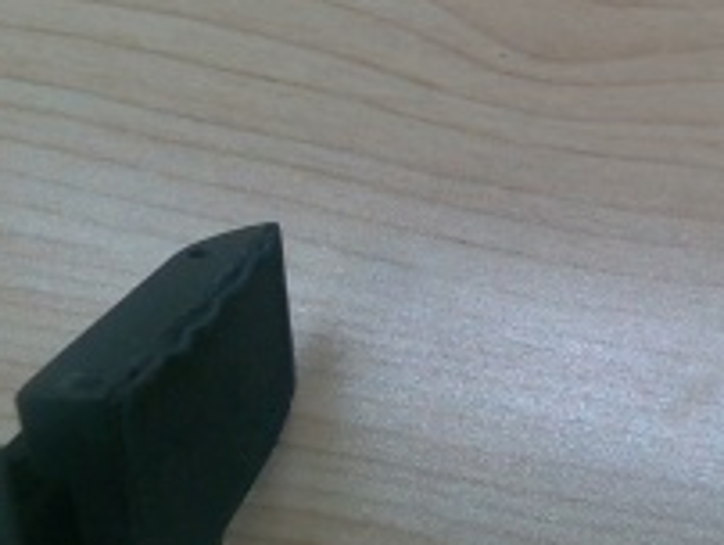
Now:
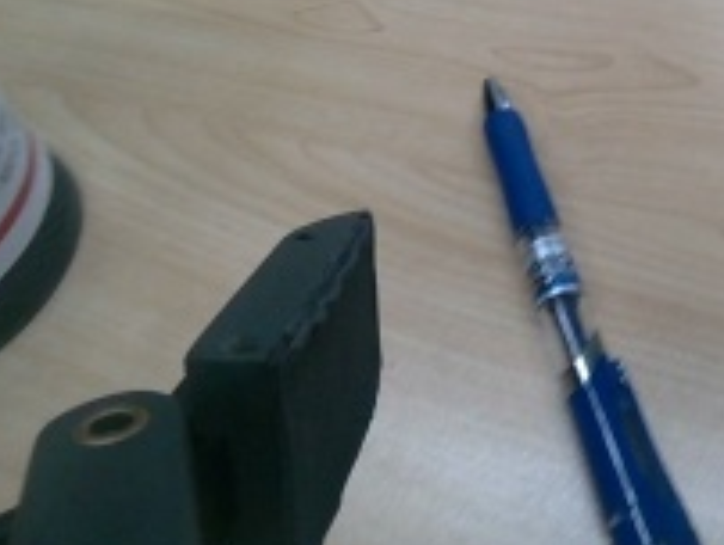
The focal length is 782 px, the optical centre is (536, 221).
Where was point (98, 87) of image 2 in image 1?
out of view
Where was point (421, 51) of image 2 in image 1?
out of view
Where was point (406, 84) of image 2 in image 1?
out of view
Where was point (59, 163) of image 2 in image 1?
out of view
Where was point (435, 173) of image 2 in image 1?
out of view
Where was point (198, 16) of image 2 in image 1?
out of view
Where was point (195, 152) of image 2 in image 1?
out of view
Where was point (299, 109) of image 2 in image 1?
out of view
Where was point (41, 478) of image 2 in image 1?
on the gripper
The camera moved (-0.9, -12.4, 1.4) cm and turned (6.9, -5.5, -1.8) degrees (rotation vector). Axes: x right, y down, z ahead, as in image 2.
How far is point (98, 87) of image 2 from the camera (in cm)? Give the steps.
Same point in image 1: out of view, so can't triangulate
Depth by eye ≈ 23.9 cm
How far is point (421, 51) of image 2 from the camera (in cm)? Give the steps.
Same point in image 1: out of view, so can't triangulate
Depth by eye ≈ 23.8 cm
